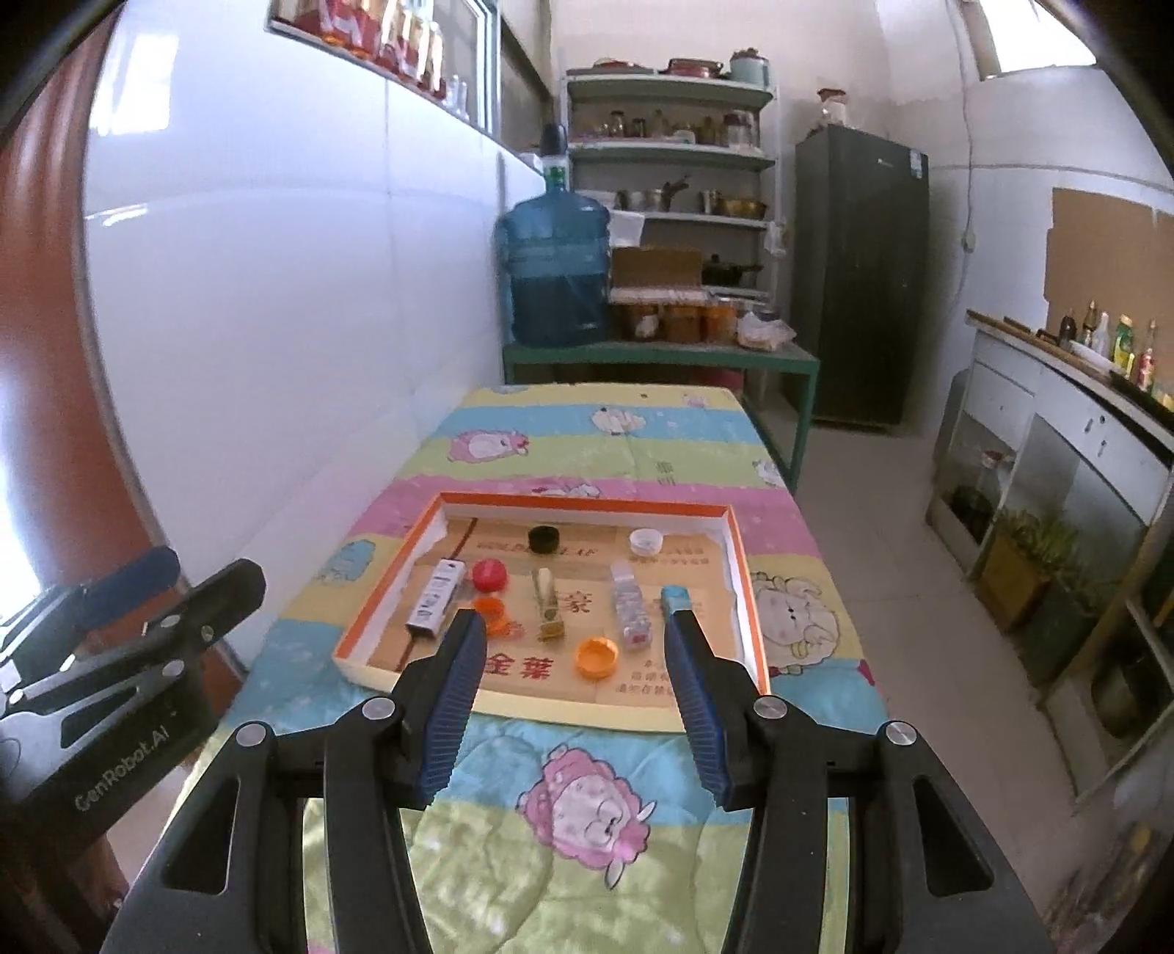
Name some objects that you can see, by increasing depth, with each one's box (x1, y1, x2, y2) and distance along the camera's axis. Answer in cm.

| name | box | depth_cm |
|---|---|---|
| small blue object | [664, 615, 732, 806] | 8.1 |
| small blue object | [416, 613, 486, 805] | 8.4 |
| orange bottle cap | [575, 636, 619, 681] | 31.5 |
| small white box | [406, 560, 466, 637] | 33.9 |
| orange bottle cap | [471, 596, 505, 627] | 34.5 |
| small blue object | [660, 585, 692, 622] | 34.8 |
| red ball | [471, 558, 508, 593] | 37.4 |
| white bottle cap | [630, 528, 663, 557] | 41.7 |
| black bottle cap | [528, 525, 560, 555] | 42.4 |
| black bottle cap | [539, 123, 567, 156] | 84.8 |
| blue water jug | [496, 124, 610, 347] | 98.2 |
| black refrigerator | [791, 125, 929, 427] | 139.9 |
| green metal shelf | [569, 139, 775, 172] | 163.6 |

